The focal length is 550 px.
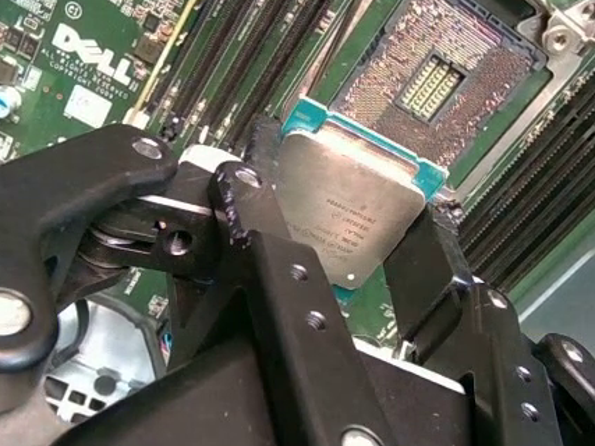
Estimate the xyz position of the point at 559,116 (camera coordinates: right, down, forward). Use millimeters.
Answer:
(91, -37, 189)

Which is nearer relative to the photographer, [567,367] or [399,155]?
[567,367]

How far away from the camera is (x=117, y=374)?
269mm

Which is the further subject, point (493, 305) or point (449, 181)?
point (449, 181)

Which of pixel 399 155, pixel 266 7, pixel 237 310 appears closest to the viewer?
pixel 237 310

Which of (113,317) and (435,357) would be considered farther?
(113,317)

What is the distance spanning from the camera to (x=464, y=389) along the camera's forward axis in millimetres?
95

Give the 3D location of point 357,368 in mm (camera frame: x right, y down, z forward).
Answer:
(8, 19, 74)

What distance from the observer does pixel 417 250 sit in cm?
14.1

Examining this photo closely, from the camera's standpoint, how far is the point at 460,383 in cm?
9.9

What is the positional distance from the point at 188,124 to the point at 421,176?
0.08 metres

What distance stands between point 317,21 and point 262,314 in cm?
12.1

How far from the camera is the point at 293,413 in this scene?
0.214 feet

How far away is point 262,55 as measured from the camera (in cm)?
17.8

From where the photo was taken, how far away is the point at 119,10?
6.78 inches

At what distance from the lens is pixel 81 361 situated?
264 mm

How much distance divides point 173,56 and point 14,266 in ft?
0.41

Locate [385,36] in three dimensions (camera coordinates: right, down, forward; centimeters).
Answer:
(2.8, -5.9, 17.4)

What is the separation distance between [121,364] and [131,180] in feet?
0.64

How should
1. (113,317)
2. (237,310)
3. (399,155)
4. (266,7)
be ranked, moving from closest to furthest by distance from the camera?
(237,310) → (399,155) → (266,7) → (113,317)

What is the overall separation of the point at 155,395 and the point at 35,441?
0.01m

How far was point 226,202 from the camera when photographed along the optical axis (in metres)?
0.10

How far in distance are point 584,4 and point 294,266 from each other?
14.4 centimetres
